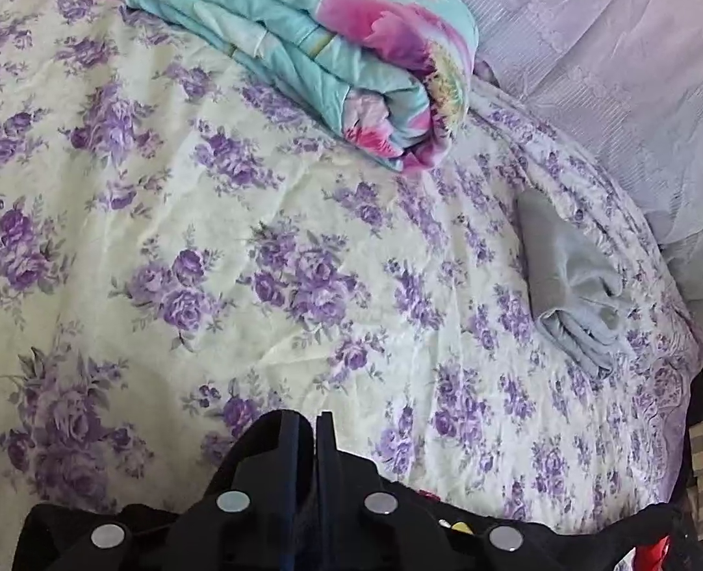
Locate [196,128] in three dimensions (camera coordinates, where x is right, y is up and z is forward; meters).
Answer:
(-0.095, 0.102, 0.227)

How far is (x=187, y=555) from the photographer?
0.174 feet

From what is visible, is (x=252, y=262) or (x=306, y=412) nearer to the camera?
(x=306, y=412)

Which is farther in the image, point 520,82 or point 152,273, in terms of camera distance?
point 520,82

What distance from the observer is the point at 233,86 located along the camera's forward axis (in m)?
0.272

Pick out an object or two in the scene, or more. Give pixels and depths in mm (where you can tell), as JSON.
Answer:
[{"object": "folded turquoise floral quilt", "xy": [311, 17], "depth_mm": 271}, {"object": "lace curtain", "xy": [636, 29]}, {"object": "folded grey garment", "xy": [570, 283], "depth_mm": 450}]

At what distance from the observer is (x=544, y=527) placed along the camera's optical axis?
0.291 metres

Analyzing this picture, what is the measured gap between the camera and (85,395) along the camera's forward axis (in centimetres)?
13.2

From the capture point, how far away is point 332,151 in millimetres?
305

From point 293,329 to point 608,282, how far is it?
49.4cm

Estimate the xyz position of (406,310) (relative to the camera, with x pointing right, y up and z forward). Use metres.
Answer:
(0.038, -0.017, 0.274)

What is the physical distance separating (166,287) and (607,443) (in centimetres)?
60.0

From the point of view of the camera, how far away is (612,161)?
0.621 meters

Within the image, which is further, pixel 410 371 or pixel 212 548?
pixel 410 371

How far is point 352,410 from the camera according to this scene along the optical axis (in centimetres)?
21.0

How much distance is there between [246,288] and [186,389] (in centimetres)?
6.6

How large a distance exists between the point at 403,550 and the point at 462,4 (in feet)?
2.177

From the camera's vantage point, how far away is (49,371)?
12.5cm
